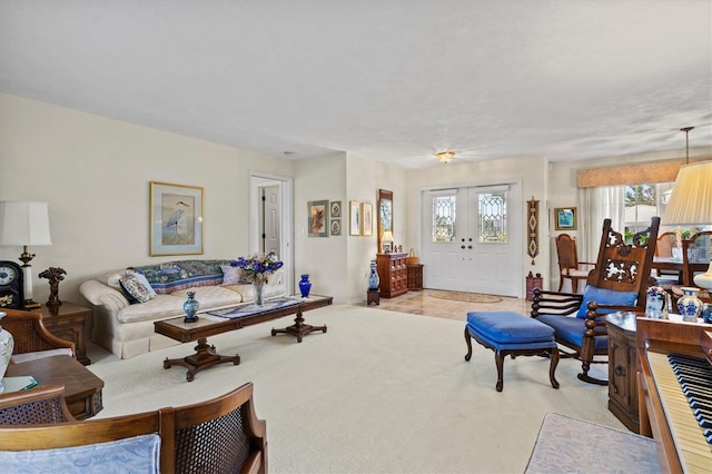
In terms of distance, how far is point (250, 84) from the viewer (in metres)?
3.15

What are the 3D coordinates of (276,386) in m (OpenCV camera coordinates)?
(-0.63, 1.18, 2.70)

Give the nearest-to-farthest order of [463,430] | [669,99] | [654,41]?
[463,430] < [654,41] < [669,99]

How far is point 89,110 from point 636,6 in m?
5.05

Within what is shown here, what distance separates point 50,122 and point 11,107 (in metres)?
0.31

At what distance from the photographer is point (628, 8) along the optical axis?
2082 millimetres

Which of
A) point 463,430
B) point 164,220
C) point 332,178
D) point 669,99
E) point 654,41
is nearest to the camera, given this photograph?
point 463,430

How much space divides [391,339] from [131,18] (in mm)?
3601

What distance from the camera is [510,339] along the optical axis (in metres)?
2.61

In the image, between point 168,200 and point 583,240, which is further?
point 583,240

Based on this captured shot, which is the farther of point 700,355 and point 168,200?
point 168,200

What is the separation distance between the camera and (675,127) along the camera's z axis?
445 centimetres

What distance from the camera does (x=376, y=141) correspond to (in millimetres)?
5195

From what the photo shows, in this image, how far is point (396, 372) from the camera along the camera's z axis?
2.98 m

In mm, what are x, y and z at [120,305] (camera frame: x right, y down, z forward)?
(-2382, 693, 3449)

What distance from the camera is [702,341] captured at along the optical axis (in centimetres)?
129

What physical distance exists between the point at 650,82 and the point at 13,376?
4998 mm

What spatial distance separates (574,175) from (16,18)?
7.68 meters

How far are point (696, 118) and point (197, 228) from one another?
6.65m

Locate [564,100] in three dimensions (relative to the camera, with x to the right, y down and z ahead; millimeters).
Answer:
(2193, -1433, 3582)

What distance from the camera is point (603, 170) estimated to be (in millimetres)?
6109

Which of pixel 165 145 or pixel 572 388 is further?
pixel 165 145

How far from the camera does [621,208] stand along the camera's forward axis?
243 inches
